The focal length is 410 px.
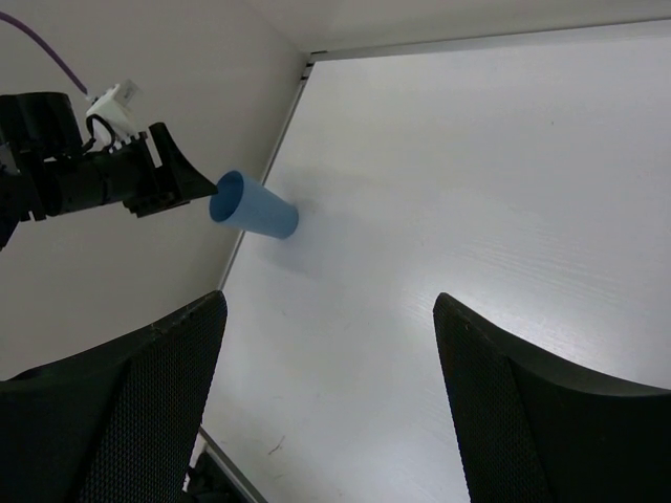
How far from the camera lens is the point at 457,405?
11.8 cm

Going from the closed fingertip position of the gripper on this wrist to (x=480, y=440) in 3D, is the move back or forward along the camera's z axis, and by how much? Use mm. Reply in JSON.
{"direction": "back", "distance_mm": 52}

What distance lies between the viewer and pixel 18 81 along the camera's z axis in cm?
54.0

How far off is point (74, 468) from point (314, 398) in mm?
533

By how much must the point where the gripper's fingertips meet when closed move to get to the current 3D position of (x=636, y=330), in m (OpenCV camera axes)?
(0.271, 0.055, 0.220)

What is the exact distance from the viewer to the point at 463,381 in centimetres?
11.1

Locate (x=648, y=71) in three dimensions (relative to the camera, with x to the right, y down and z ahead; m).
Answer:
(0.314, -0.183, 0.422)

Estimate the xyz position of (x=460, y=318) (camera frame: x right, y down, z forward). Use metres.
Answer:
(0.033, 0.020, 0.116)

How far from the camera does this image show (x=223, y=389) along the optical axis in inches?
27.43

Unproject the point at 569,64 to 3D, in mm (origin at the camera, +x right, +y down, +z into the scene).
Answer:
(263, -215, 476)

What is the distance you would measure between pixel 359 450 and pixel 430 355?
5.95 inches

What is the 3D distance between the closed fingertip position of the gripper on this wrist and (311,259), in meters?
0.503

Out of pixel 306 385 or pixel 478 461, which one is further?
pixel 306 385

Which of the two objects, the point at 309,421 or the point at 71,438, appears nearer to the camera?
the point at 71,438

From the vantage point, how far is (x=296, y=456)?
22.26 inches

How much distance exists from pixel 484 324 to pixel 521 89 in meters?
0.486

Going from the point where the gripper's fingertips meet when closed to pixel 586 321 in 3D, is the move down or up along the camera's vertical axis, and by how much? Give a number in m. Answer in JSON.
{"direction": "down", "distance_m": 0.051}

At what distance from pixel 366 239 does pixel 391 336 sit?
0.146 meters

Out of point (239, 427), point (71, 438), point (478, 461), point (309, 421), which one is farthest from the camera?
point (239, 427)

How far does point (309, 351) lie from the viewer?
60.2 centimetres

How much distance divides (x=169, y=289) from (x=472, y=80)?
24.63 inches

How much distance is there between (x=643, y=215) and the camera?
39.0 cm

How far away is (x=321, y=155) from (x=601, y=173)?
42.2 centimetres

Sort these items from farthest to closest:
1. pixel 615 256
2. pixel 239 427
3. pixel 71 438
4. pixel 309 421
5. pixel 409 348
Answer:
pixel 239 427
pixel 309 421
pixel 409 348
pixel 615 256
pixel 71 438

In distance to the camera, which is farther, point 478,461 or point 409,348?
point 409,348

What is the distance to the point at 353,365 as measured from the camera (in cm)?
54.7

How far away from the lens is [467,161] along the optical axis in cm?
52.5
